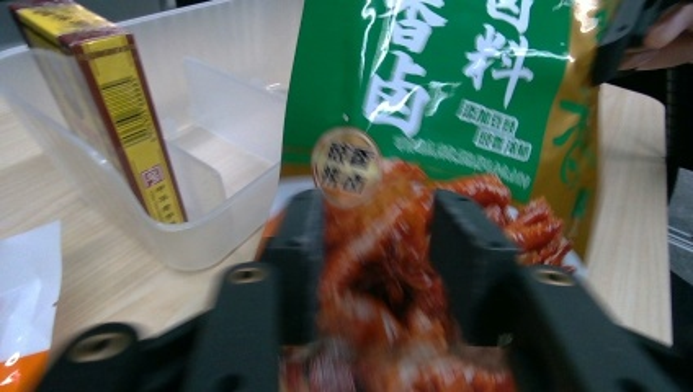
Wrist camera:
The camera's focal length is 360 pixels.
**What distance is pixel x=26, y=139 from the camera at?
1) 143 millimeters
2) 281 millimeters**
2

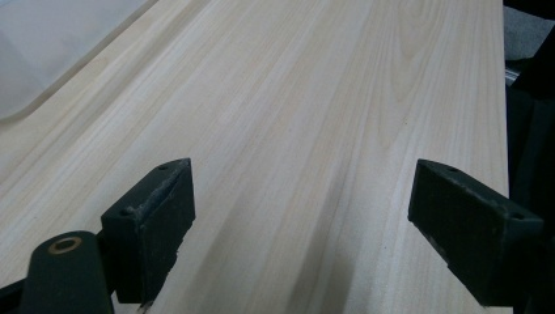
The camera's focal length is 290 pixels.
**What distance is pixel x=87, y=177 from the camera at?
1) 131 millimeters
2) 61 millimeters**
1

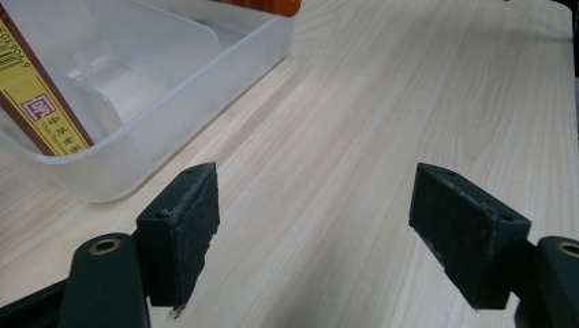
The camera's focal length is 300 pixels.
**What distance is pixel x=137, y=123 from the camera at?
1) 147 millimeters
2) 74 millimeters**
1

